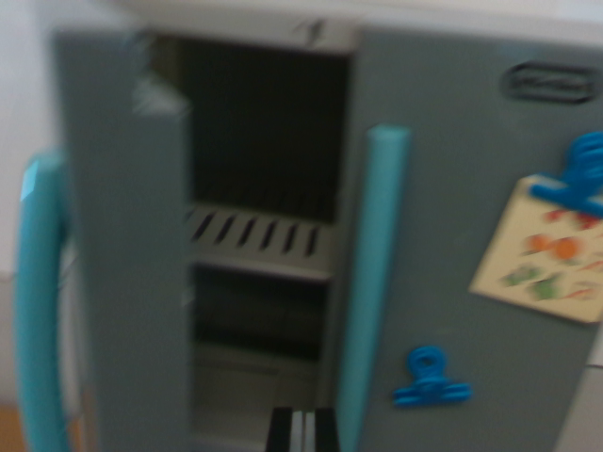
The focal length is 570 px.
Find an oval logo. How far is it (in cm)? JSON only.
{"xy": [549, 82], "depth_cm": 29.5}
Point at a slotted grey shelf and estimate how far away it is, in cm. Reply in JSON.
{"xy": [258, 240], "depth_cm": 45.9}
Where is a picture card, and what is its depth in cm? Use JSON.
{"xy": [547, 254], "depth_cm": 32.4}
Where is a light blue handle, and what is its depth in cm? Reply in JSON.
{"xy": [40, 311], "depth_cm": 24.6}
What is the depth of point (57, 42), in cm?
19.4
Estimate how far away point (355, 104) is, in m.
0.305
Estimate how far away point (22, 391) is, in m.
0.263
